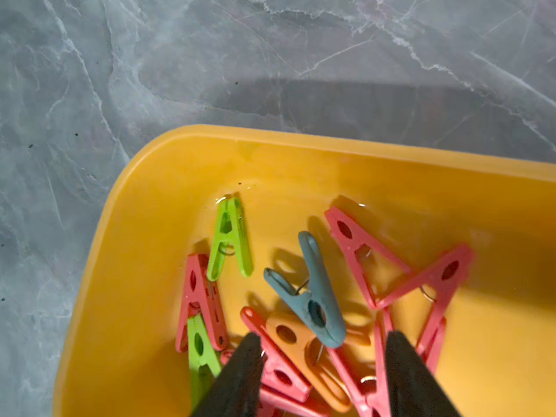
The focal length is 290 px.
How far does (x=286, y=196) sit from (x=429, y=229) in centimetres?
8.8

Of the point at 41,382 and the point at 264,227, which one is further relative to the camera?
the point at 41,382

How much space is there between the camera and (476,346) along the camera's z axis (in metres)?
0.15

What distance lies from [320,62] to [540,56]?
0.13 meters

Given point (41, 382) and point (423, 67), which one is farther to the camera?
point (41, 382)

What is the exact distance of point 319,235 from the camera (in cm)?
18.2

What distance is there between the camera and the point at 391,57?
17.9cm

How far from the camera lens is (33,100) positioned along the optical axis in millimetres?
310

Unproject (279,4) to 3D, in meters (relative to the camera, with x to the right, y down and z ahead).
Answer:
(0.001, -0.147, 0.216)

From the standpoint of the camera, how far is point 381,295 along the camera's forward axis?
165mm

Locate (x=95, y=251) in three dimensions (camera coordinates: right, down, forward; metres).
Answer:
(-0.085, 0.018, 0.153)

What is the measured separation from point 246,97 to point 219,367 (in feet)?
0.55

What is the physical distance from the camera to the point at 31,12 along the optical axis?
334 mm

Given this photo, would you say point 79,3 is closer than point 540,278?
No

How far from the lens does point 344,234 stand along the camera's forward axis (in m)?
0.17

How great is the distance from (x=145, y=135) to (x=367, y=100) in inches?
7.03

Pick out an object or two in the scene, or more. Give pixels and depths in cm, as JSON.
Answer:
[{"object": "box", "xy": [136, 243], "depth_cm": 17.0}]

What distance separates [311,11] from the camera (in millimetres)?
205
